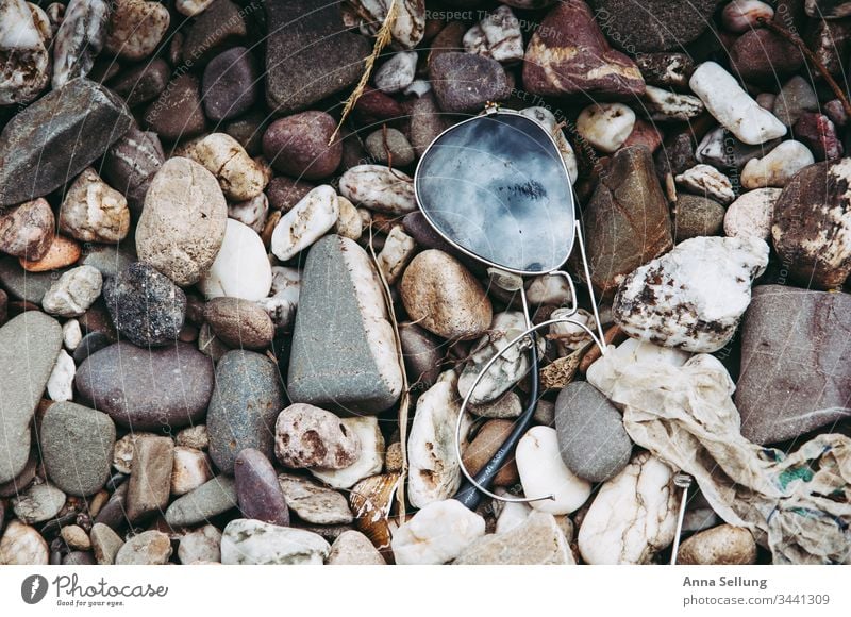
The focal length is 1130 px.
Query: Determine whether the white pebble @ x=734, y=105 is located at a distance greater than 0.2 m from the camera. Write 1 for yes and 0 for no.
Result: 1
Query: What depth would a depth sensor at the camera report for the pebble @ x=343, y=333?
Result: 0.383 m
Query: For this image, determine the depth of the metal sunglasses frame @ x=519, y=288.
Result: 0.393 m
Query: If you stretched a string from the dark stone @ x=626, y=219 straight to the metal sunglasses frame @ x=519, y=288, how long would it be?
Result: 0.043 m
